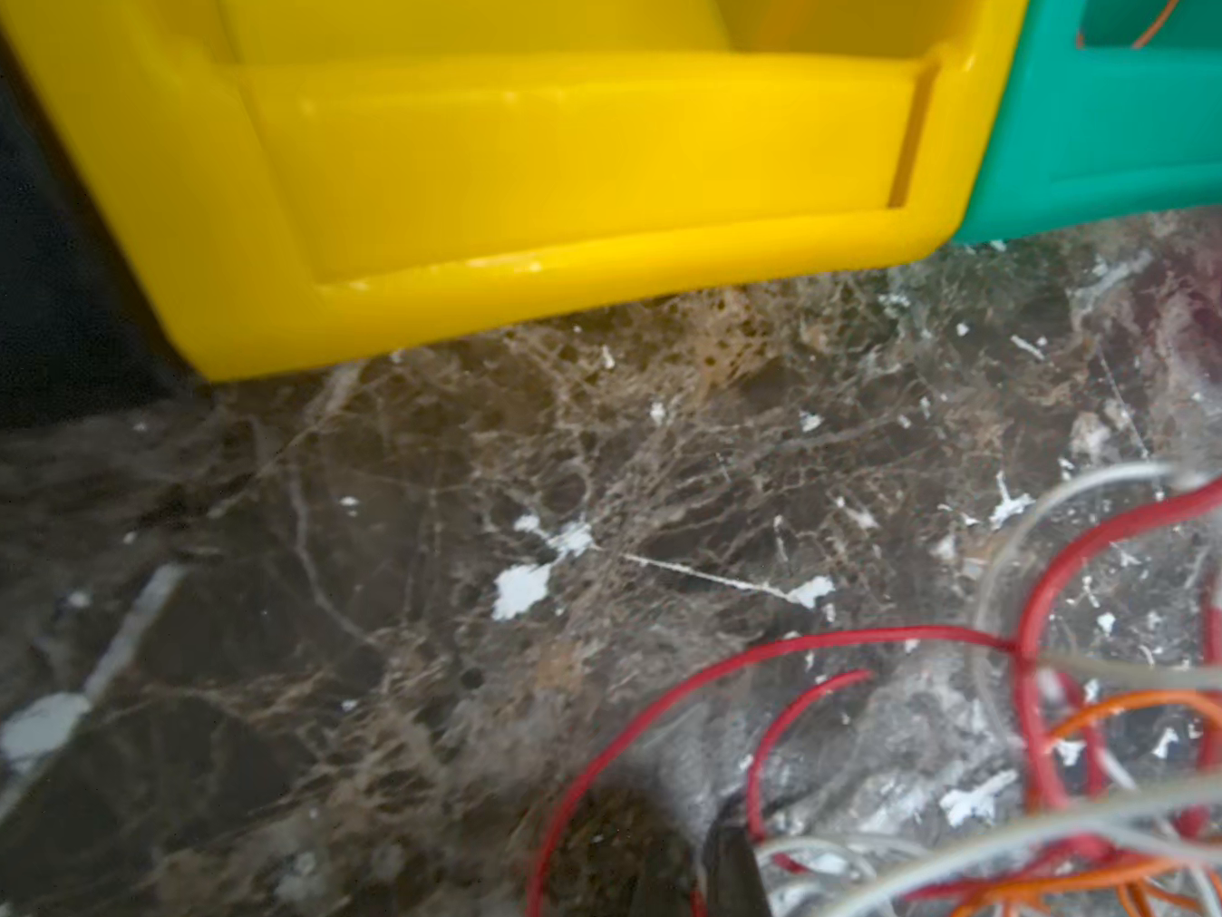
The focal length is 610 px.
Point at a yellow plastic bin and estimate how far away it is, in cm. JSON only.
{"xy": [379, 163], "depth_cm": 6.7}
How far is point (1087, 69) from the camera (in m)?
0.108
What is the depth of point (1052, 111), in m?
0.106
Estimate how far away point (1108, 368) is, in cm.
16.6
